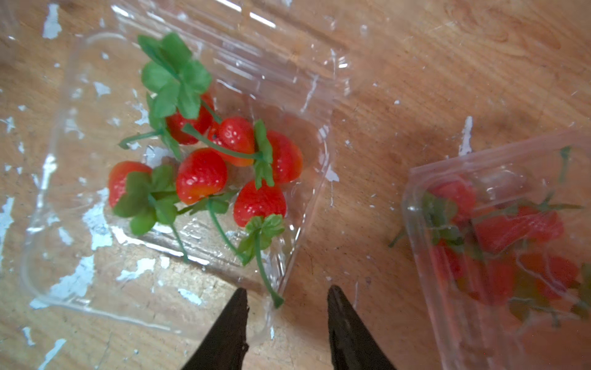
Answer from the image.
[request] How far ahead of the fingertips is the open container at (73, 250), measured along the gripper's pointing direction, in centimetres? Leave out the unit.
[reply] 2.2
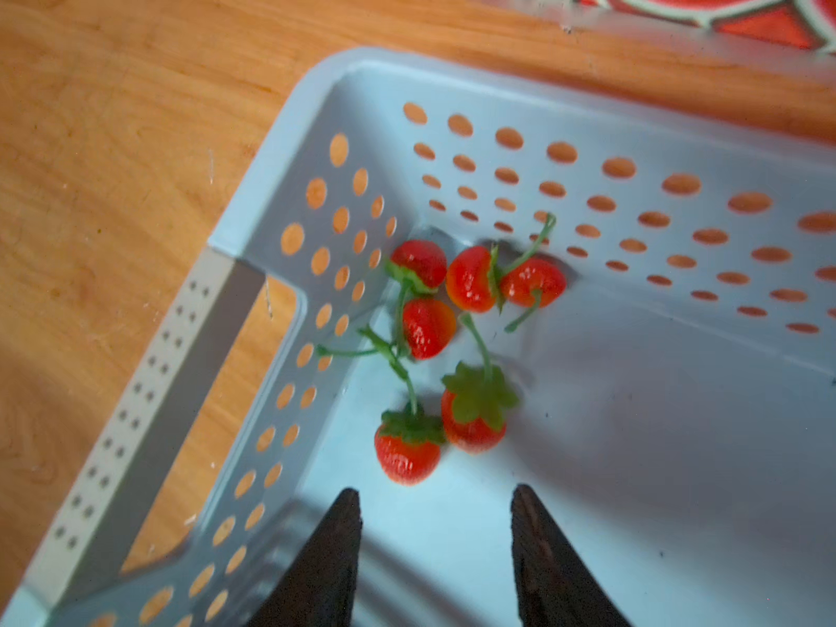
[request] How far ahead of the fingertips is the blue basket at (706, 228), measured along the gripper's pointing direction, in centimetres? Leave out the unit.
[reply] 3.8
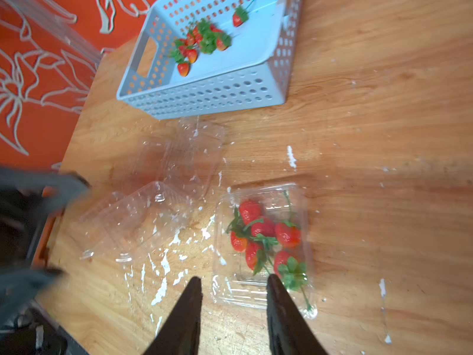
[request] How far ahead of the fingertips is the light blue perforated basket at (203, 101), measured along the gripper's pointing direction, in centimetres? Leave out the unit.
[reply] 24.0
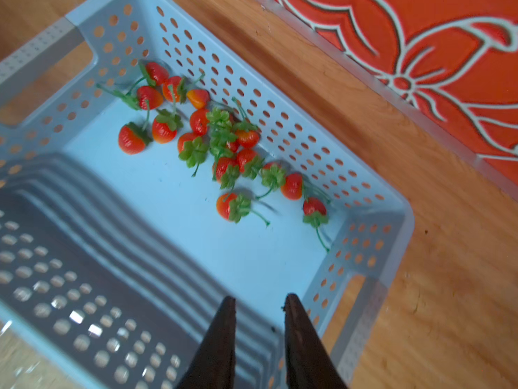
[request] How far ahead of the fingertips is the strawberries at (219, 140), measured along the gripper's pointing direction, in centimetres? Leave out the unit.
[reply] 16.3
